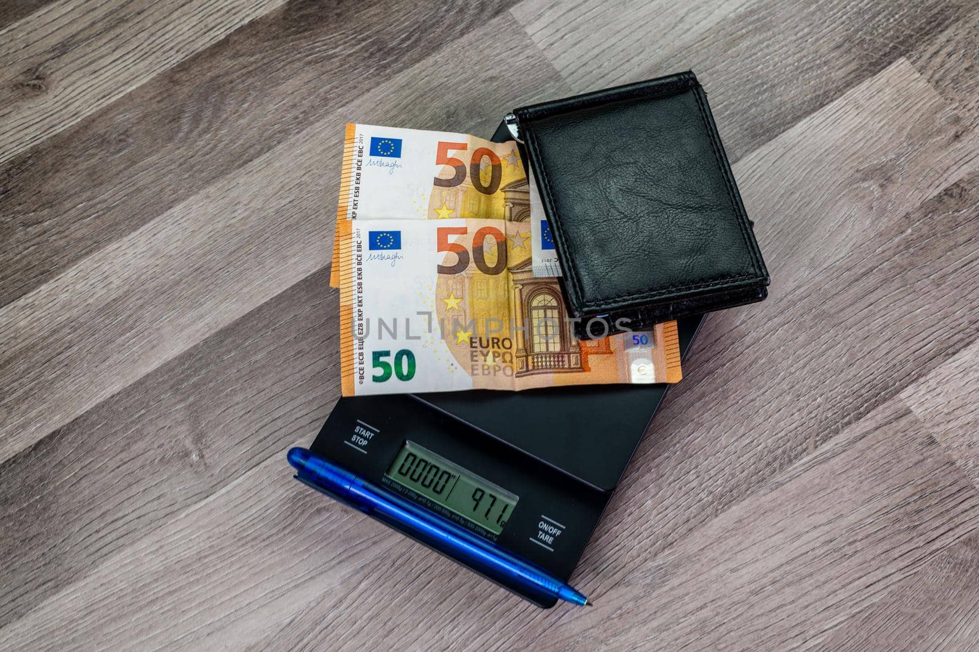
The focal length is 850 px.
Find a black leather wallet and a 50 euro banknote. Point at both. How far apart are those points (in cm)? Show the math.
Black leather wallet: at (640, 205), depth ≈ 32.9 cm
50 euro banknote: at (471, 315), depth ≈ 36.3 cm
Difference across the image ≈ 7.8 cm
Depth difference = 36.3 - 32.9 = 3.4 cm
Distance = sqrt(difference across the image^2 + depth difference^2) = sqrt(7.8^2 + 3.4^2) = 8.5 cm
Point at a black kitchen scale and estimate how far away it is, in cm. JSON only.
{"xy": [502, 457], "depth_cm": 35.5}
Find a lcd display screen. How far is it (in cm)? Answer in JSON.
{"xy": [453, 487], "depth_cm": 35.4}
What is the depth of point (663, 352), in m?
0.353
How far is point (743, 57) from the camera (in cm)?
41.5
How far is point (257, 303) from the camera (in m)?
0.403
